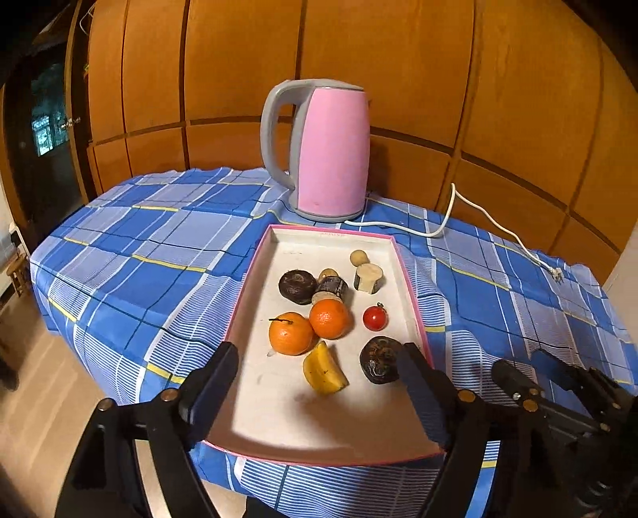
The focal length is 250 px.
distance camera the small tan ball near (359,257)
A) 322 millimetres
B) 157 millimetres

A

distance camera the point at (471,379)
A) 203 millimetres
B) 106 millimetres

A

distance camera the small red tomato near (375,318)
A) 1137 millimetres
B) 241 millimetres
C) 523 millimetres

B

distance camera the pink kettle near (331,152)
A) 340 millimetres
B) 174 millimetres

A

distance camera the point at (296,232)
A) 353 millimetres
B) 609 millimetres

A

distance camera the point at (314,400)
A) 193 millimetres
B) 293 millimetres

A

